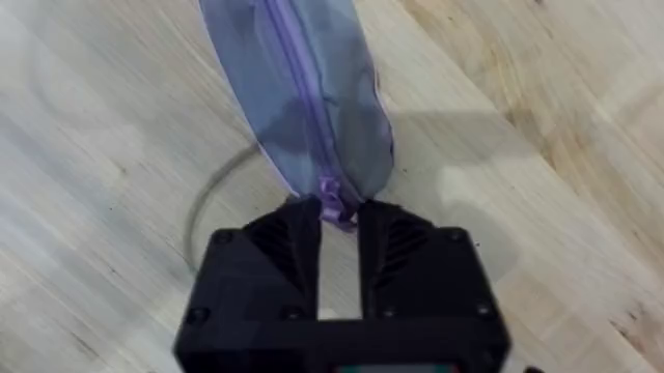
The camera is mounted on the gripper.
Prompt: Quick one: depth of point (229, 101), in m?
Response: 0.257m

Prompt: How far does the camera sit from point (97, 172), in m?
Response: 0.265m

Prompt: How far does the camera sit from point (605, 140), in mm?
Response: 261mm

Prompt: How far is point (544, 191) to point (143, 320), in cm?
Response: 30.6cm

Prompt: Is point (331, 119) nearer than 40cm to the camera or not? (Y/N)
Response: Y

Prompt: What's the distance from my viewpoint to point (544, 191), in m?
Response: 0.267m

